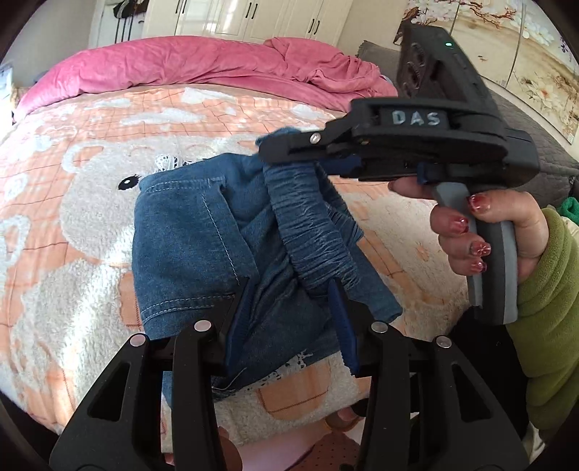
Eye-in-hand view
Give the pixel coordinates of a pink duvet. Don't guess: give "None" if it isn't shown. (203, 65)
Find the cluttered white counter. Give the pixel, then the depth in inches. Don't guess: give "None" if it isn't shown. None
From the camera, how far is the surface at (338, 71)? 29.2 inches.
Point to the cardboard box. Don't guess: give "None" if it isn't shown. None
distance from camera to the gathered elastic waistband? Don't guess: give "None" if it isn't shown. 5.1 inches.
